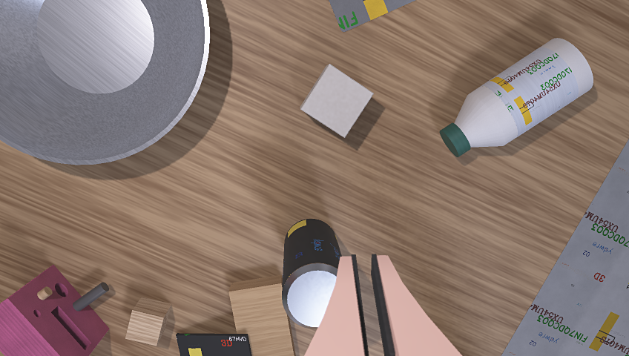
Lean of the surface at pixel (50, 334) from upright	0°
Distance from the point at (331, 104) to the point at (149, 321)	0.270 m
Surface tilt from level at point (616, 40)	0°
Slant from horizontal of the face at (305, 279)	0°
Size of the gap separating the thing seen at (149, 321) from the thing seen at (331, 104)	0.239 m
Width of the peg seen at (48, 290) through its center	0.009 m
